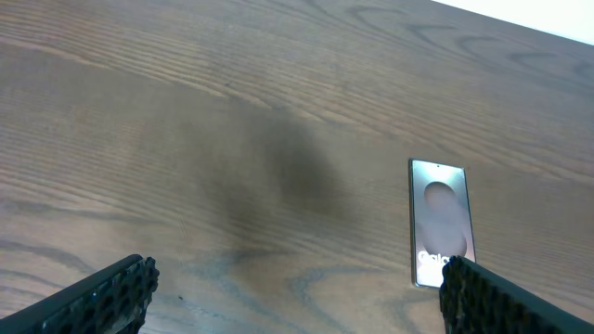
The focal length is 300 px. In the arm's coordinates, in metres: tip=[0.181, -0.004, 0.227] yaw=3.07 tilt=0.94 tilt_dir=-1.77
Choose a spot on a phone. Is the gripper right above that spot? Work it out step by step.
Phone: at (442, 240)
Going straight down, the gripper lands at: (257, 305)
Gap right in the image ≈ 0.218 m
Gap up in the image ≈ 0.075 m
Image right, in the arm's axes = (cos(yaw), sin(yaw)) = (cos(3.07), sin(3.07)) = (-0.997, 0.072)
Image up, in the arm's axes = (-sin(yaw), cos(yaw)) = (-0.072, -0.997)
Move = gap right × image right + gap up × image up = 0.218 × (-0.997, 0.072) + 0.075 × (-0.072, -0.997) = (-0.223, -0.059) m
Target = tip + move = (0.181, -0.004) + (-0.223, -0.059) = (-0.042, -0.063) m
Distance to move = √((-0.223)² + (-0.059)²) = 0.231 m
Lined up (within 0.02 m)? 0.231 ≥ 0.02, so no
